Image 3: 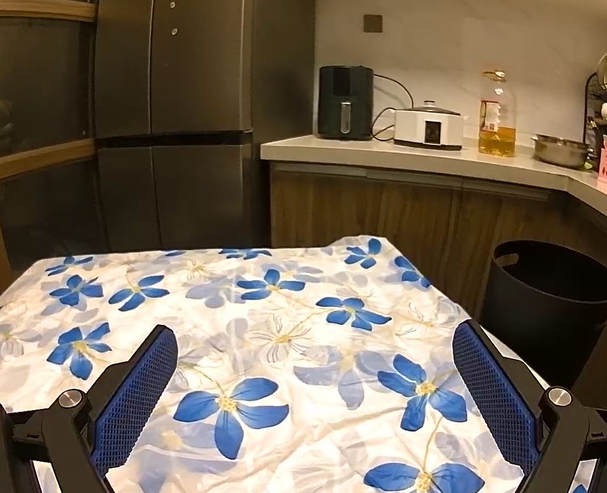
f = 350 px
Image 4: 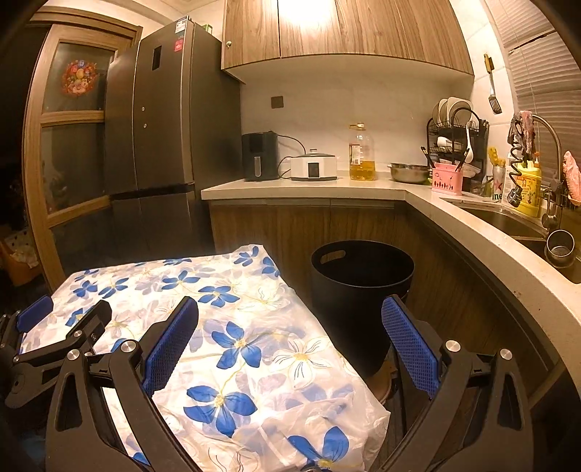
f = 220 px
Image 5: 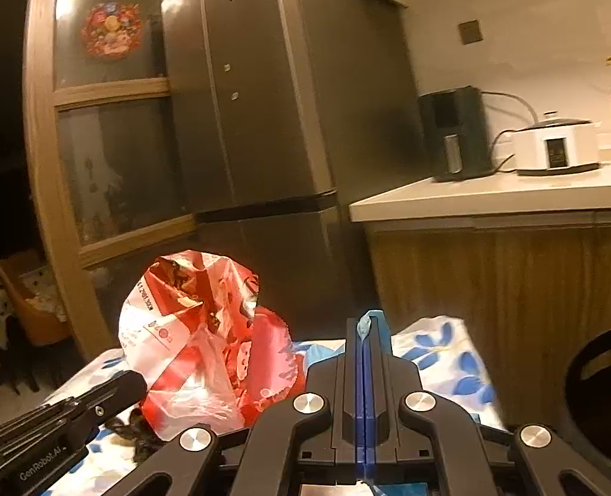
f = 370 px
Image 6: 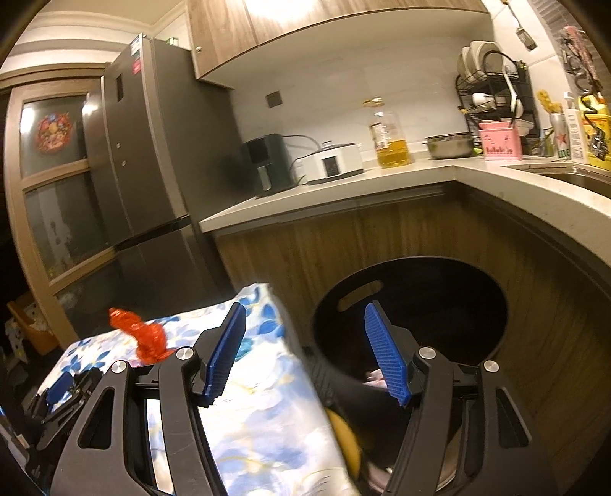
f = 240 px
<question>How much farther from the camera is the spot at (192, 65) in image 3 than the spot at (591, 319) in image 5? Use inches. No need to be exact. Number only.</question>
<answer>10</answer>
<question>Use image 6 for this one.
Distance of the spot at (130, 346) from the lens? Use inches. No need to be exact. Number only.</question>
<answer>15</answer>
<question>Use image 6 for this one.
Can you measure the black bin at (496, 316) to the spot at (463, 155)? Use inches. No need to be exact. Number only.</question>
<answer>37</answer>
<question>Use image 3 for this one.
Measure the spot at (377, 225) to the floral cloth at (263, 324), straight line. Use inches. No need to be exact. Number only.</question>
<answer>28</answer>
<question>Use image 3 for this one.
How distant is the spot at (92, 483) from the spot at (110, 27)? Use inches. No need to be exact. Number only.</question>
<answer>56</answer>
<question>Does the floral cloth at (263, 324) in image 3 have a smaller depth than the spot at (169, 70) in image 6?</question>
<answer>yes</answer>
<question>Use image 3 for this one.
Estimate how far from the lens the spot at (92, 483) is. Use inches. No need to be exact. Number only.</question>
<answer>2</answer>
